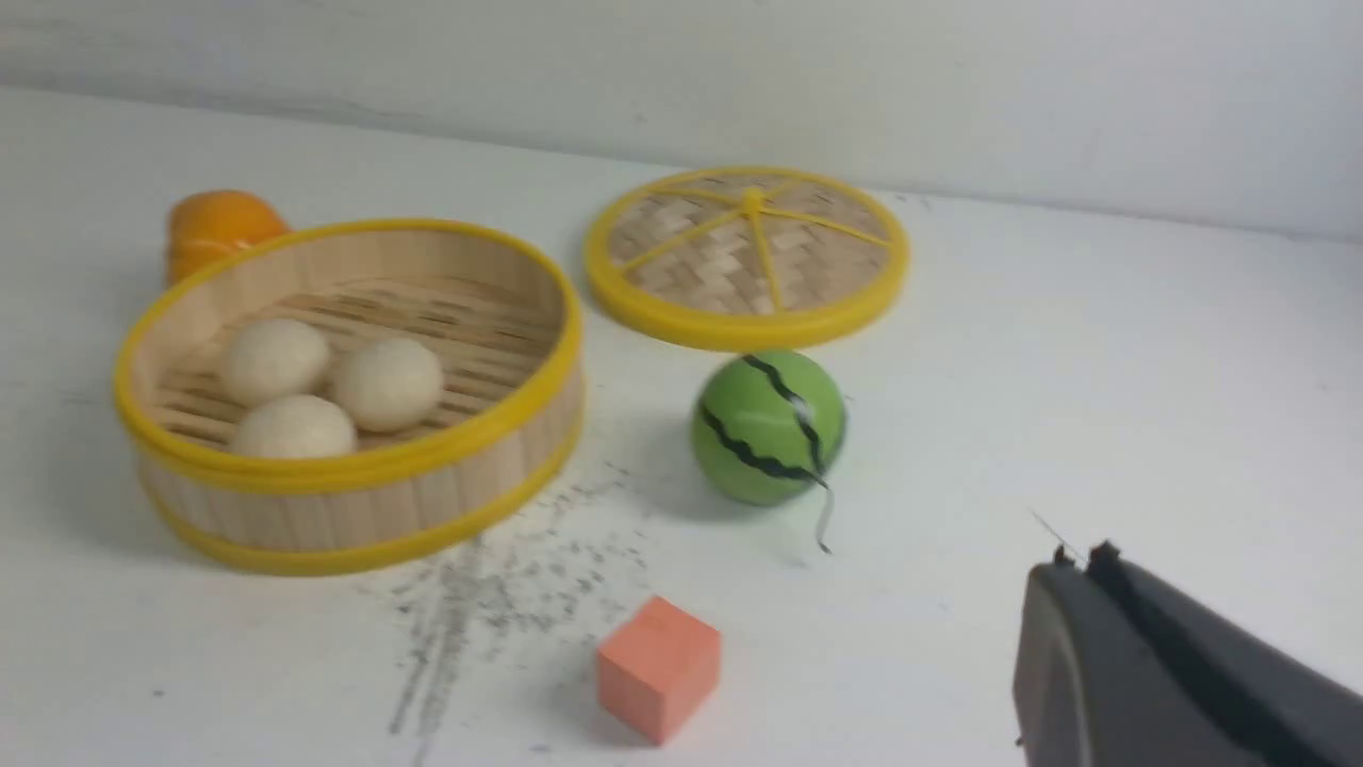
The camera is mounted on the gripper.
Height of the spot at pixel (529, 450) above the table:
3cm
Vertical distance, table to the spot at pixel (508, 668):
0cm
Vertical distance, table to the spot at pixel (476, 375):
3cm
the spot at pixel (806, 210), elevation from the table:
4cm
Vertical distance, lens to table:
34cm
